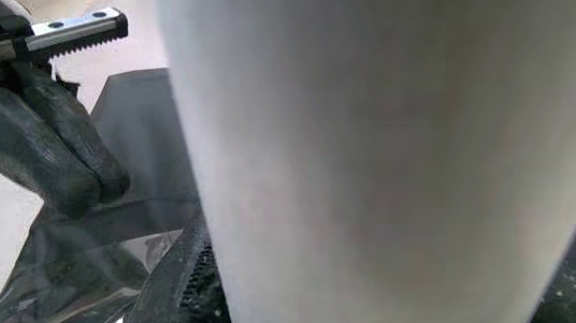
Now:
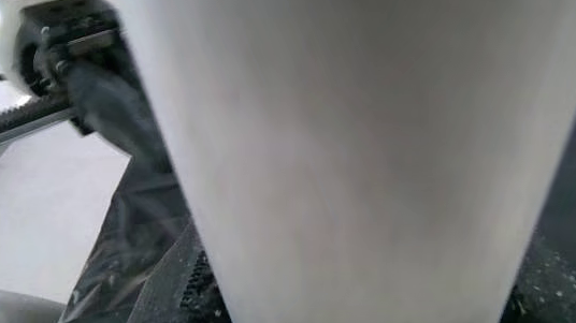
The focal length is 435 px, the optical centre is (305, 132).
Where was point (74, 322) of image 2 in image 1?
out of view
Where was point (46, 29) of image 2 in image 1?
out of view
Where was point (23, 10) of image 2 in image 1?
out of view
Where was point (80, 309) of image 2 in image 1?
out of view
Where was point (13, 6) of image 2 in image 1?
out of view
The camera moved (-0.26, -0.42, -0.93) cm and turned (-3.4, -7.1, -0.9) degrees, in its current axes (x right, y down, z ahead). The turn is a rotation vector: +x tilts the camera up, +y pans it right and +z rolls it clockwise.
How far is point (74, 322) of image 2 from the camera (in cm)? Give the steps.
Same point in image 1: out of view, so can't triangulate
Estimated depth ≈ 22.1 cm
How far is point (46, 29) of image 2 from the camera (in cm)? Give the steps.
Same point in image 1: out of view, so can't triangulate
Estimated depth ≈ 17.5 cm
